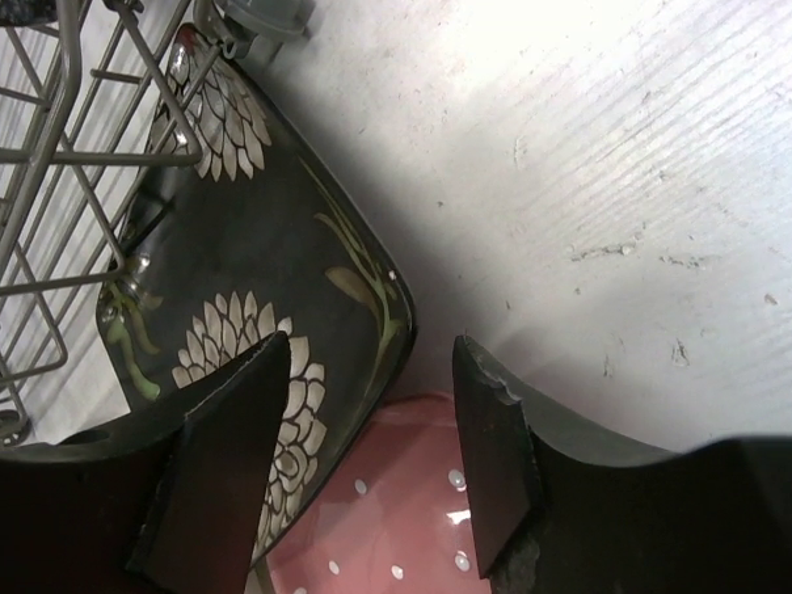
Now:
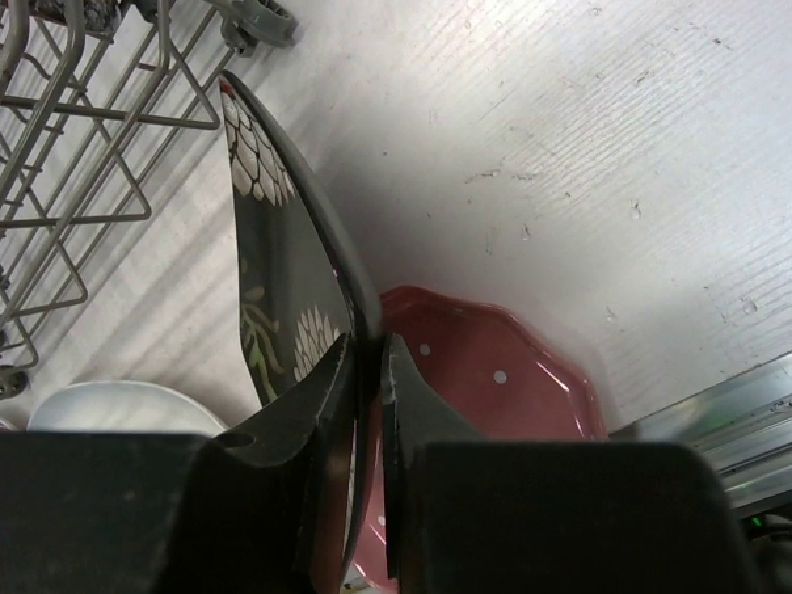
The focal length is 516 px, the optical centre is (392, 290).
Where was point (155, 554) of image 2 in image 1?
on the gripper
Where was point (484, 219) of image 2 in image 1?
[603, 322]
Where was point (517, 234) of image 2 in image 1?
[663, 354]
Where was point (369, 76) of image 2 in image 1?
[417, 83]
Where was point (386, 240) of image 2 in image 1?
[439, 333]
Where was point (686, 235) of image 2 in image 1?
out of view
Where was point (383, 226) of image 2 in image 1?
[435, 312]
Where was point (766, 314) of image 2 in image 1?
out of view
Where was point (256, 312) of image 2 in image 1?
hidden
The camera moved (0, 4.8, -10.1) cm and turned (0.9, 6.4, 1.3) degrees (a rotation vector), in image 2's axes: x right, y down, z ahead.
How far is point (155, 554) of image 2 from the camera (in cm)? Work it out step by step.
Same point in image 1: it moves with the camera, so can't triangulate
Depth ≈ 3.2 cm
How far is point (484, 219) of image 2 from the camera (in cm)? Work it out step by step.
Same point in image 1: (603, 322)
Lens distortion: small
Corrected for the turn = (603, 322) rotated by (-0.9, -6.4, -1.3) degrees = (539, 325)
Shift in y = 325 − 219 = 106 px
Pixels from centre = 325 − 290 = 35 px
Depth = (focal length × move down − pixels from centre × move ahead) / shift = (516 × 4.8 − 35 × (-10.1)) / 106 = (2476.8 − (-353.5)) / 106 = 2830.3 / 106 = 26.7 cm
